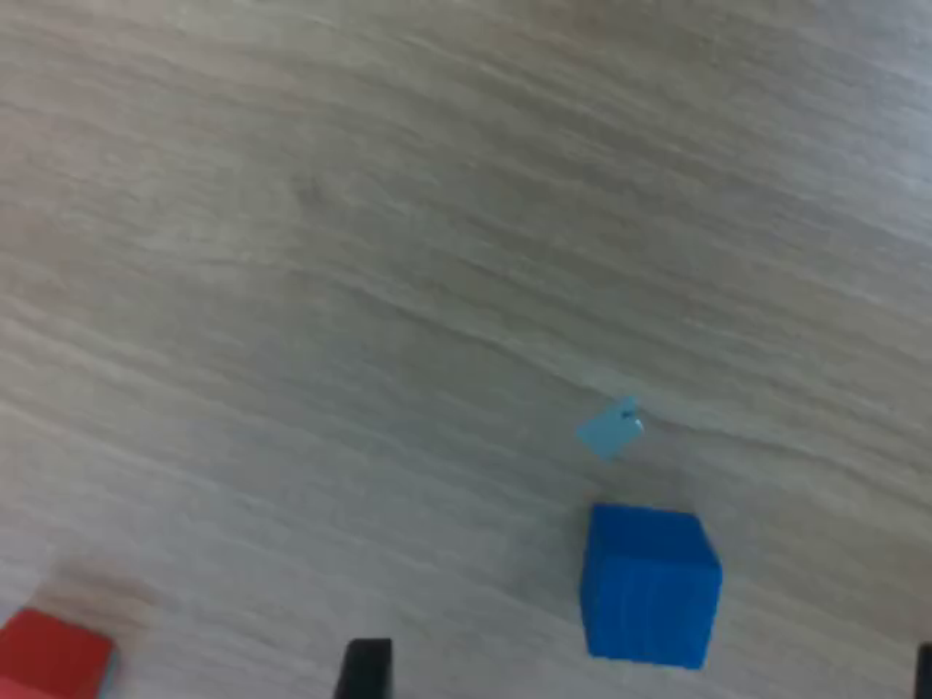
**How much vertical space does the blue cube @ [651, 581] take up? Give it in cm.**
The blue cube @ [651, 581] stands 2.6 centimetres high.

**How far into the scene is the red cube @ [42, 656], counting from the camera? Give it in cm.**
Along the camera's viewing axis, the red cube @ [42, 656] is 21.9 centimetres out.

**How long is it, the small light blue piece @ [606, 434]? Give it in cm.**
Taking its longest dimension, the small light blue piece @ [606, 434] measures about 1.3 centimetres.

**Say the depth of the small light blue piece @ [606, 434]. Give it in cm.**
From the viewpoint of this photo, the small light blue piece @ [606, 434] is 20.9 centimetres away.

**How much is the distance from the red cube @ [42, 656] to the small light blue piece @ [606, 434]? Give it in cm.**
The Euclidean distance from the red cube @ [42, 656] to the small light blue piece @ [606, 434] measures 14.7 centimetres.

